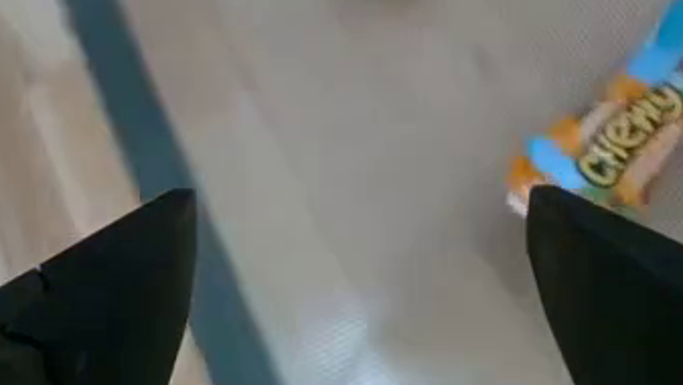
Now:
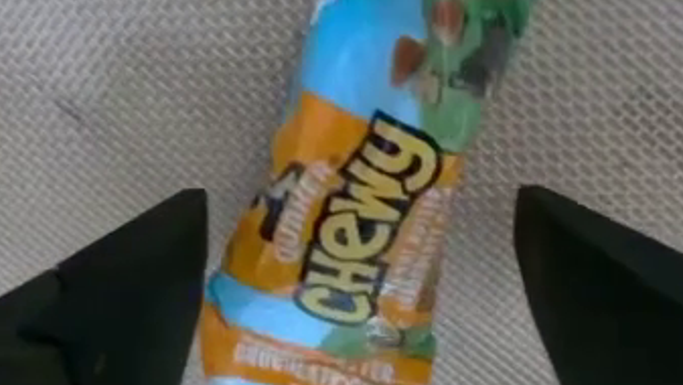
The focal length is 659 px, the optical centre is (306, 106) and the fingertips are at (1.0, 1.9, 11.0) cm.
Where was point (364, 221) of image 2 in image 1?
[634, 127]
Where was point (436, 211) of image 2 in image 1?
[674, 137]
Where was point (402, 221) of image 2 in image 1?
[652, 135]
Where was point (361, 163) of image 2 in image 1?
[645, 100]
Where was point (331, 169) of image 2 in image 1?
[625, 100]
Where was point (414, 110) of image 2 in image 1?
[681, 83]
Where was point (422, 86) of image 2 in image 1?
out of view
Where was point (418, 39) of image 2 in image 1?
out of view
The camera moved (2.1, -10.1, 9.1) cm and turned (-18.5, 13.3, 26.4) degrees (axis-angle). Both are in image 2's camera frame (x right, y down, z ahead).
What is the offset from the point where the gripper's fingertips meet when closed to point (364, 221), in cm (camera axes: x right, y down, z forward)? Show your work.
Match in image 1: (634, 127)
Lens distortion: small
With the camera's turn undone = (634, 127) rotated by (18.5, -13.3, -26.4) degrees = (408, -194)
Shift in y = -194 − 221 = -415 px
Pixels from centre = -194 − 106 = -300 px
Depth = (focal length × move down − pixels from centre × move ahead) / shift = (659 × (-10.1) − (-300) × 9.1) / (-415) = (-6655.9 − (-2730)) / (-415) = -3925.9 / (-415) = 9.5 cm
Right of the camera = (x − centre x) × depth / focal length = (364 − 306) × 9.5 / 659 = 0.8 cm
Down from the camera = (y − centre y) × depth / focal length = (221 − 106) × 9.5 / 659 = 1.7 cm
Offset = (right, down, depth) − fingertips = (0.8, 1.7, 9.5) − (1.0, 1.9, 11.0) = (-0.2, -0.2, -1.5) cm
If I closed now, would that point be between the fingertips? yes
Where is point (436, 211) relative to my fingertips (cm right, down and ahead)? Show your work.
Match in image 1: (674, 137)
Lens distortion: small
With the camera's turn undone = (674, 137) rotated by (18.5, -13.3, -26.4) degrees = (445, -200)
Shift in y = -200 − 211 = -411 px
Pixels from centre = -200 − 106 = -306 px
Depth = (focal length × move down − pixels from centre × move ahead) / shift = (659 × (-10.1) − (-306) × 9.1) / (-411) = (-6655.9 − (-2784.6)) / (-411) = -3871.3 / (-411) = 9.4 cm
Right of the camera = (x − centre x) × depth / focal length = (436 − 306) × 9.4 / 659 = 1.9 cm
Down from the camera = (y − centre y) × depth / focal length = (211 − 106) × 9.4 / 659 = 1.5 cm
Offset = (right, down, depth) − fingertips = (1.9, 1.5, 9.4) − (1.0, 1.9, 11.0) = (0.9, -0.4, -1.6) cm
If I closed now, would that point be between the fingertips? yes
